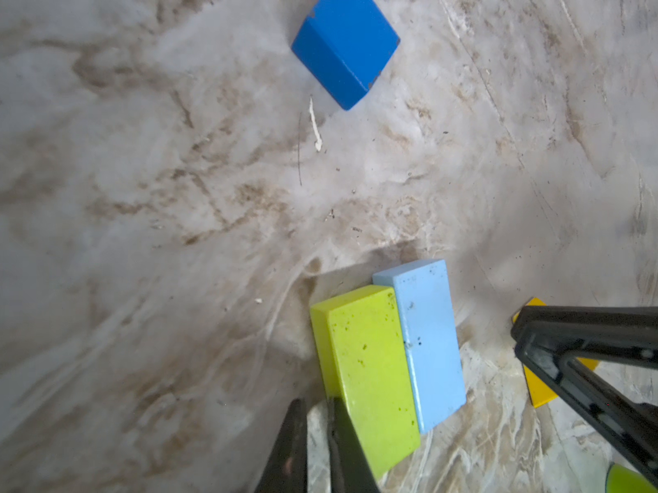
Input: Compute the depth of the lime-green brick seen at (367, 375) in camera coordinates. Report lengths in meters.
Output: 0.10
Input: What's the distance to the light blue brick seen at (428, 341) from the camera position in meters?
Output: 0.11
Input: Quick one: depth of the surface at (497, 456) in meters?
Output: 0.15
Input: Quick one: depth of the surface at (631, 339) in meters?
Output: 0.09
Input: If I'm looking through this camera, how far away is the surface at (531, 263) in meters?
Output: 0.18
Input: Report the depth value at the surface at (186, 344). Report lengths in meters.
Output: 0.08
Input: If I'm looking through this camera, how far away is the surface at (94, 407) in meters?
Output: 0.07
